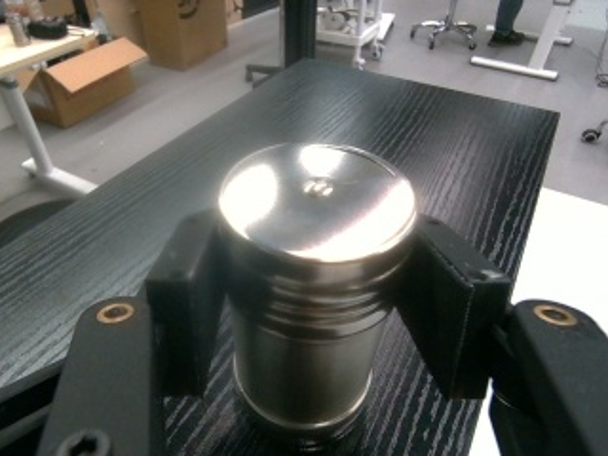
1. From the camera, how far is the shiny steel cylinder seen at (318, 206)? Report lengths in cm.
7.0 cm or so.
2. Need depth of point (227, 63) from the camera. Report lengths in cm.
About 268.2 cm from the camera.
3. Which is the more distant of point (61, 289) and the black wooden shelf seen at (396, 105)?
The black wooden shelf seen at (396, 105) sits farther back.
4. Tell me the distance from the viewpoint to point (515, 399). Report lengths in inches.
Depth: 2.8 in.
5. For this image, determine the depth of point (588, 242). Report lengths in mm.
Approximately 522 mm.
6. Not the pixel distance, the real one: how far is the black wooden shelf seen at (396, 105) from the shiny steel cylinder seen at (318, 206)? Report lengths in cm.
Around 24.8 cm, point to point.
